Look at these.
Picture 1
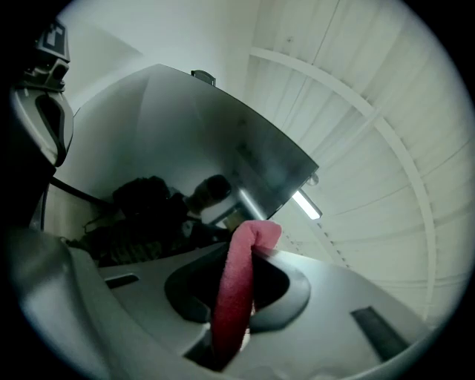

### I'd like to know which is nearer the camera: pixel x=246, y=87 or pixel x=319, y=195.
pixel x=246, y=87

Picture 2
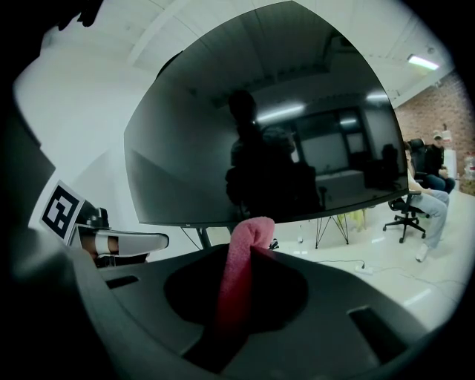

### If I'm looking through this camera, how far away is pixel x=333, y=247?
~1092 mm

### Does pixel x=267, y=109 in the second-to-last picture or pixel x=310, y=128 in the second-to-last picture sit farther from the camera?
pixel x=267, y=109 in the second-to-last picture

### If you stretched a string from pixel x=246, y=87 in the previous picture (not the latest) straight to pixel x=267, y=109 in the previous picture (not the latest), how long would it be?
~429 mm

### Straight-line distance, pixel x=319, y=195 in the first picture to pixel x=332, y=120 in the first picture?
~1017 mm

